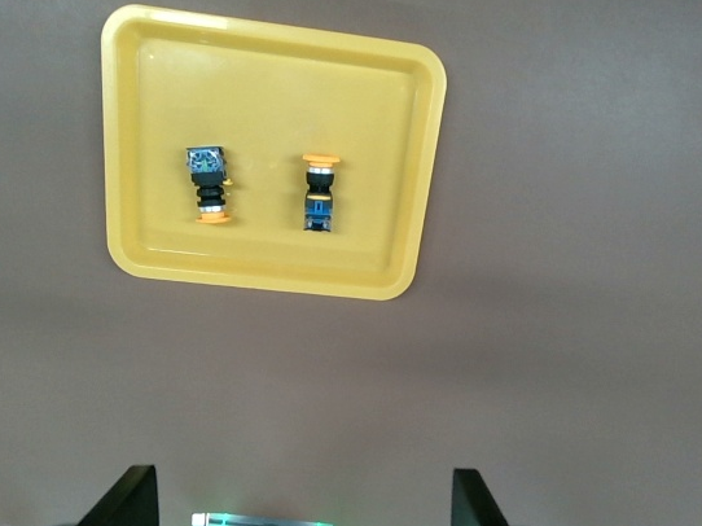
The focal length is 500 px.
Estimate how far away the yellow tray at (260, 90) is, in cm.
50.8
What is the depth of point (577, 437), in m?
0.678
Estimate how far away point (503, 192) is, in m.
0.563
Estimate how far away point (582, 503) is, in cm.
71.7
